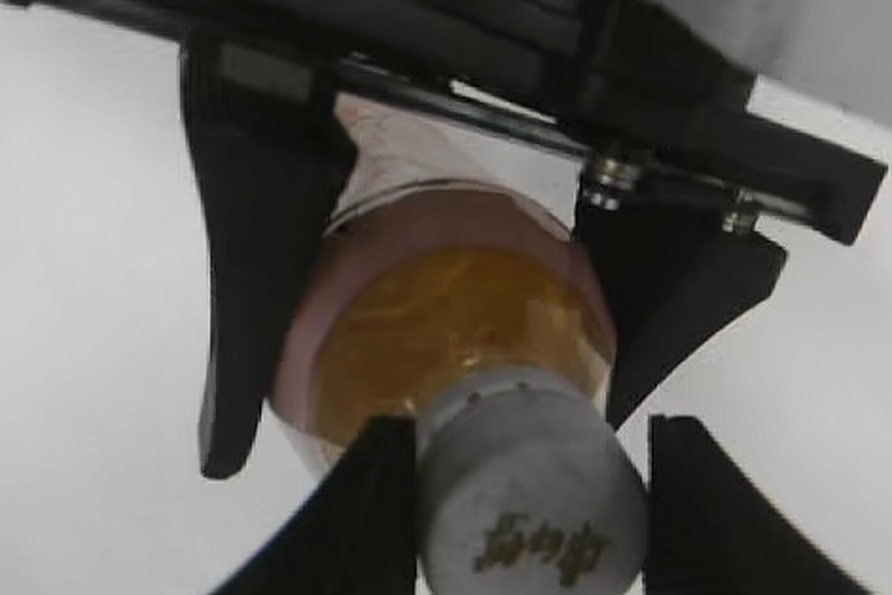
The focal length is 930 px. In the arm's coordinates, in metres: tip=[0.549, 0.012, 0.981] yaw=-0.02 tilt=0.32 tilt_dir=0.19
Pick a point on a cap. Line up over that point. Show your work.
Cap: pixel (533, 525)
Spot straight below the gripper: (535, 492)
Error right in the picture ≈ -0.004 m
Error up in the picture ≈ 0.003 m
Picture right, in the arm's axes = (cos(yaw), sin(yaw)) = (cos(-0.02), sin(-0.02)) = (1.000, -0.020)
Picture up, in the arm's axes = (-sin(yaw), cos(yaw)) = (0.020, 1.000)
Move = error right × picture right + error up × picture up = -0.004 × (1.000, -0.020) + 0.003 × (0.020, 1.000) = (-0.004, 0.003) m
Target = tip + move = (0.549, 0.012) + (-0.004, 0.003) = (0.545, 0.015) m
Distance to move = √((-0.004)² + 0.003²) = 0.005 m
Lined up to begin with (within 0.02 m)? 0.005 < 0.02, so yes
